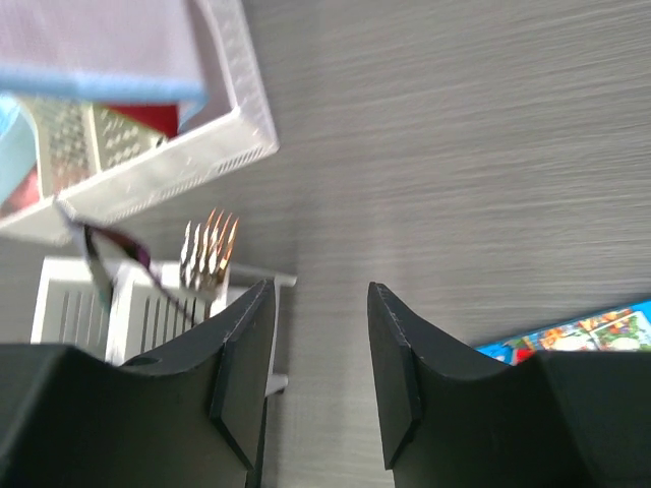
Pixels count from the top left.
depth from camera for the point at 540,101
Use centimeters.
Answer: 36.8 centimeters
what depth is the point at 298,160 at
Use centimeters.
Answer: 43.3 centimeters
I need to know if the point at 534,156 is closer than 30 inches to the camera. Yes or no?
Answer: yes
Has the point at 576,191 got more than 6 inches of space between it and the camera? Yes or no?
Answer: yes
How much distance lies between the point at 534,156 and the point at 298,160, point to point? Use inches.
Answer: 9.1 inches
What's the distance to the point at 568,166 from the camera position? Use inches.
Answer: 13.8 inches
